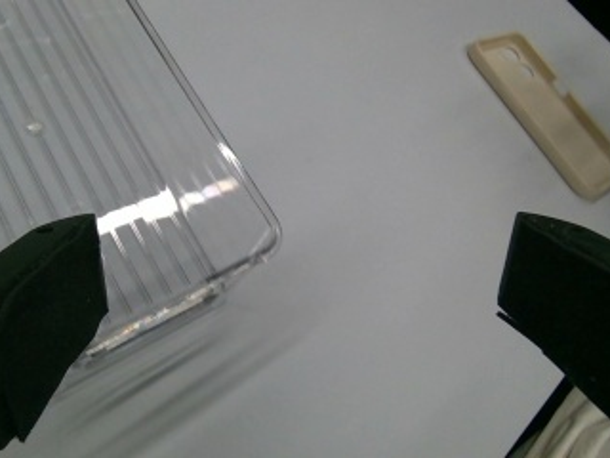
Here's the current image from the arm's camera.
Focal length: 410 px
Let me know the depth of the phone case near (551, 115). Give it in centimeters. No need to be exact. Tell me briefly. In camera coordinates, the phone case near (551, 115) has a depth of 39 cm.
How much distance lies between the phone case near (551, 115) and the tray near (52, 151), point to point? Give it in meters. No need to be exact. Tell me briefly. From the phone case near (551, 115) to the tray near (52, 151) it is 0.41 m.
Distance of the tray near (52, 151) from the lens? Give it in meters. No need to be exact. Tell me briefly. From where the picture was taken, the tray near (52, 151) is about 0.20 m away.
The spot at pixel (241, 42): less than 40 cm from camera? Yes.
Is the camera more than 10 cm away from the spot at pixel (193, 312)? Yes.
